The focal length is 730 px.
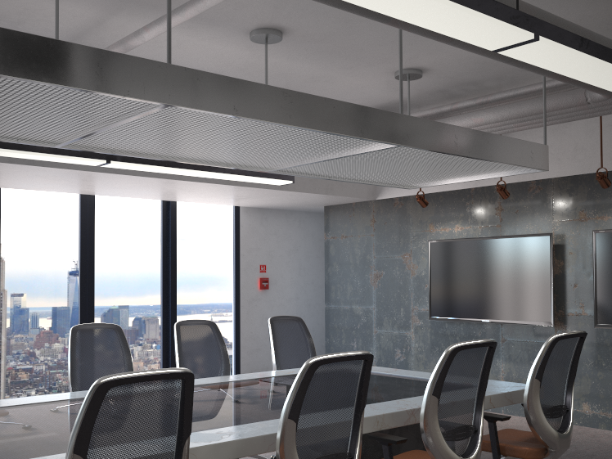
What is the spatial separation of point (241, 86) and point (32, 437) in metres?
1.97

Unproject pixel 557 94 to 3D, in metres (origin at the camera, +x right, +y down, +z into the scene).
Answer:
(1.95, -1.05, 5.73)

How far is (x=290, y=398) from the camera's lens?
3.03 meters

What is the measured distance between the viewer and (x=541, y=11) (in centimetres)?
391

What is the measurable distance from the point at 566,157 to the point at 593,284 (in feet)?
4.44

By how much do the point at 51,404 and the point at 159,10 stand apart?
108 inches

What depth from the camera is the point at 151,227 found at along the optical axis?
376 inches

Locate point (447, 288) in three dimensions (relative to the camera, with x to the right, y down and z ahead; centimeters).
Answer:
(165, 69, 847)

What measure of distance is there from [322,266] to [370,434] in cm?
757

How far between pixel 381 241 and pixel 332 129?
18.0 feet

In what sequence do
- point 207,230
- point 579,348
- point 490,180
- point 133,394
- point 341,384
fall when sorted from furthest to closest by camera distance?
point 207,230 > point 490,180 > point 579,348 > point 341,384 > point 133,394

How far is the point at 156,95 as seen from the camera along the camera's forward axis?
335cm

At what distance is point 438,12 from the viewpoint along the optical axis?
2712 mm

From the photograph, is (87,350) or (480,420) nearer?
(480,420)

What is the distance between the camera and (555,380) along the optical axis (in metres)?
4.51

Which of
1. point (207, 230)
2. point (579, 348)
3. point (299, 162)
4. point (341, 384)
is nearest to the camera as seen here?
point (341, 384)

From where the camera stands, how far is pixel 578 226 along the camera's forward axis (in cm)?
744

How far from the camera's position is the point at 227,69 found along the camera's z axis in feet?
21.3

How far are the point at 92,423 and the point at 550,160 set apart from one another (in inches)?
251

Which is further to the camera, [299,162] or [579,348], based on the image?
[299,162]

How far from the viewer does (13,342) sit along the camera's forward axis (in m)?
8.28

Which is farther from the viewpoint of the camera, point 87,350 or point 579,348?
point 87,350

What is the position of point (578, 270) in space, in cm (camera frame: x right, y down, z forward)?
(276, 42, 741)
